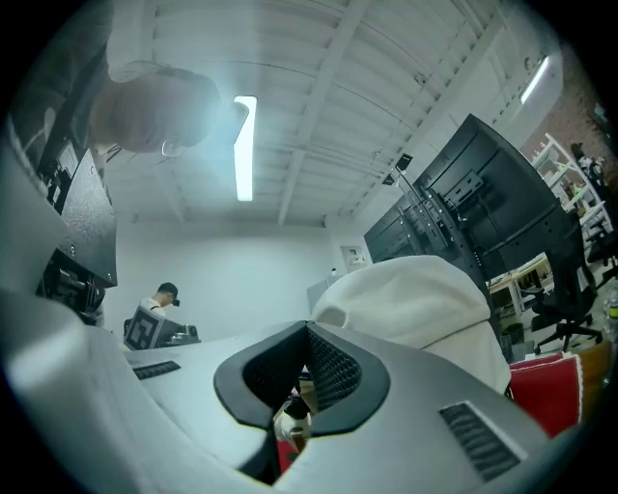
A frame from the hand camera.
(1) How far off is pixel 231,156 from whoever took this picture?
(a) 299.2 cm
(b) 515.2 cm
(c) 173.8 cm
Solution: (c)
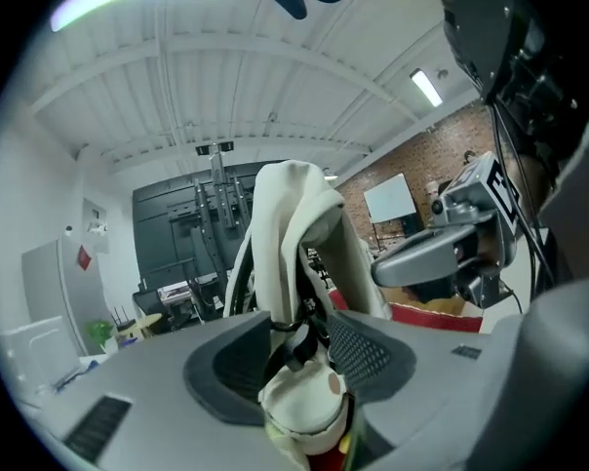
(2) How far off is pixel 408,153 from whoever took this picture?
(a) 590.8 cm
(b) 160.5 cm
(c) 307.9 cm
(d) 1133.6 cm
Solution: (c)
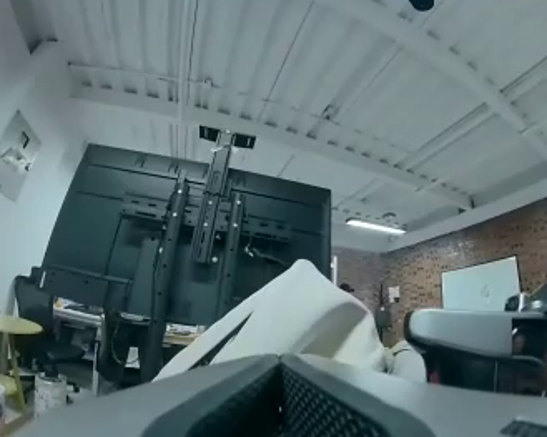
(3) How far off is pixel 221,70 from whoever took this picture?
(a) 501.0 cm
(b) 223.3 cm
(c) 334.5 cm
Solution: (b)
